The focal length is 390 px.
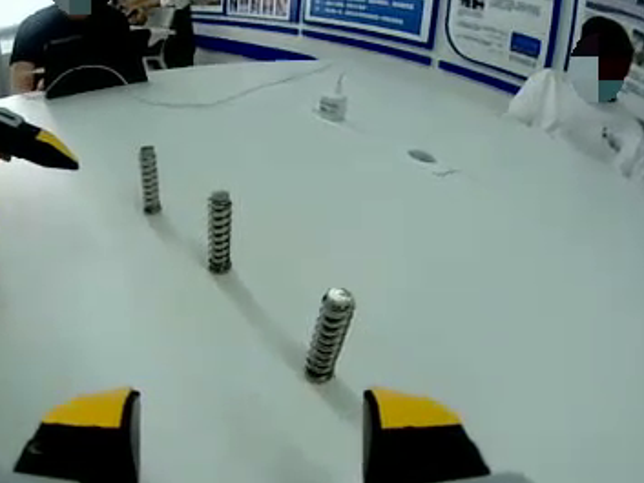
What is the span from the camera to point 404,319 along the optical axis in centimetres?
24.7

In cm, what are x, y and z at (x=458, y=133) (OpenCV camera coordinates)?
(26.0, -19.2, 66.3)

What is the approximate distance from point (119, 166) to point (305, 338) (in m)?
0.289

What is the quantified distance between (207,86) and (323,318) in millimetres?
680

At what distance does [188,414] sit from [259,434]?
0.117 ft

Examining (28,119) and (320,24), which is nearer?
(28,119)

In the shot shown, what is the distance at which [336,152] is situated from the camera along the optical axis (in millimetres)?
478

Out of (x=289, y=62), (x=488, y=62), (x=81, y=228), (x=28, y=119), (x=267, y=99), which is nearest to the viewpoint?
(x=81, y=228)

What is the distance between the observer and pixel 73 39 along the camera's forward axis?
54.3 cm

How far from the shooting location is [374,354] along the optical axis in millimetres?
219

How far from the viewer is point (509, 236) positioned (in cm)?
36.6

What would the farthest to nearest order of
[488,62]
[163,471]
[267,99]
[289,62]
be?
[488,62] > [289,62] > [267,99] > [163,471]

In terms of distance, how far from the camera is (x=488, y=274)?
0.304m

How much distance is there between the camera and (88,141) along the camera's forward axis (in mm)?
415

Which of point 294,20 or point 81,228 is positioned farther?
point 294,20

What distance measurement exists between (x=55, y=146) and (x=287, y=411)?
266 millimetres

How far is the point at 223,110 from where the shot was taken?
570 millimetres

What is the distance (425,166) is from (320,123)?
0.619 feet

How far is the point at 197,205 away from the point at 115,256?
0.096 meters

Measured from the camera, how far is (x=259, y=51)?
3.256 metres

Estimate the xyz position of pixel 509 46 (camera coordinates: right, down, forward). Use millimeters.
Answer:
(1096, -1032, 1757)

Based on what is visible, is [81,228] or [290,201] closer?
[81,228]

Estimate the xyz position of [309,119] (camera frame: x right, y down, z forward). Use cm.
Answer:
(-1.7, -19.2, 58.5)
